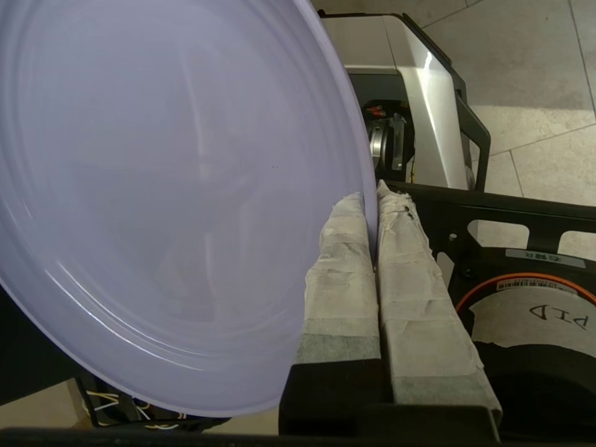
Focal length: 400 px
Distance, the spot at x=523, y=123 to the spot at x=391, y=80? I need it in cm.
36.3 centimetres
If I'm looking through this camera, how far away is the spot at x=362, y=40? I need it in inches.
28.2 inches
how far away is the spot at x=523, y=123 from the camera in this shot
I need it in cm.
85.4 centimetres
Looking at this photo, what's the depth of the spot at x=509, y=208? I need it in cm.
21.1 centimetres
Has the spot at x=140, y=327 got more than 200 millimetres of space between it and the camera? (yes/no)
Yes
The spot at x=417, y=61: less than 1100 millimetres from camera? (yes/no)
Yes
